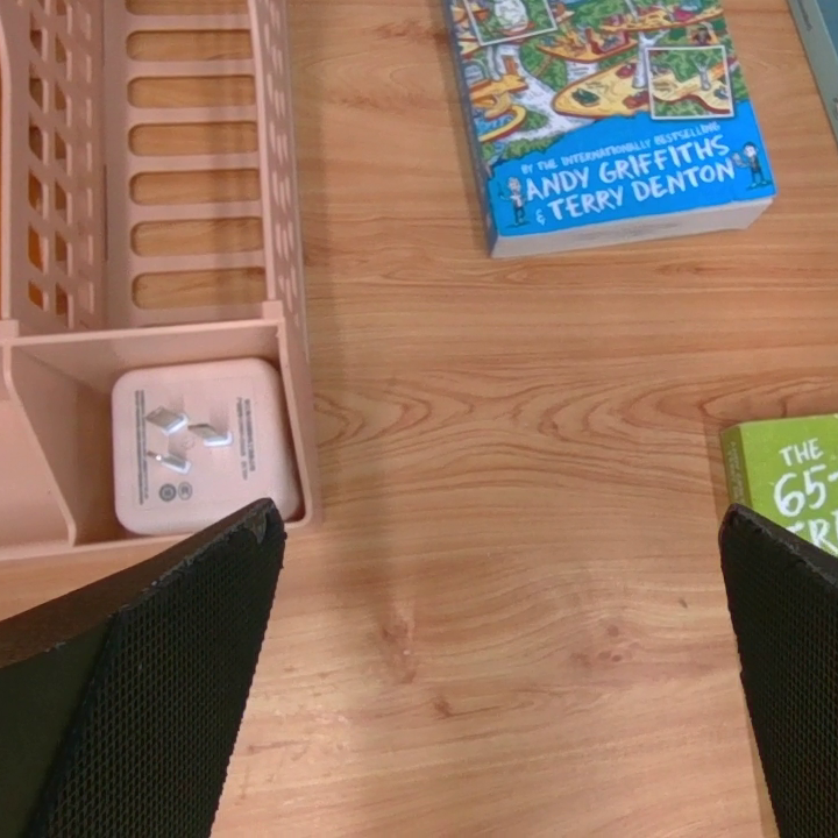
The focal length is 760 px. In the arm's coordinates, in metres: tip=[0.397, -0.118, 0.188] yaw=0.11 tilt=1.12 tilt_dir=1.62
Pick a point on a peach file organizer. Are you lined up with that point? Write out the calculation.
Peach file organizer: at (62, 263)
Going straight down, the gripper lands at: (450, 569)
Offset right in the picture: about -0.150 m
Offset up in the picture: about 0.106 m
Picture right, in the arm's axes = (cos(yaw), sin(yaw)) = (cos(0.11), sin(0.11)) = (0.994, 0.110)
Picture up, in the arm's axes = (-sin(yaw), cos(yaw)) = (-0.110, 0.994)
Move = offset right * picture right + offset up * picture up = -0.150 * (0.994, 0.110) + 0.106 * (-0.110, 0.994) = (-0.161, 0.089) m
Goal = tip + move = (0.397, -0.118) + (-0.161, 0.089) = (0.236, -0.029) m
Length of the move = sqrt((-0.161)^2 + 0.089^2) = 0.184 m
Lined up (within 0.02 m)? 0.184 >= 0.02, so no
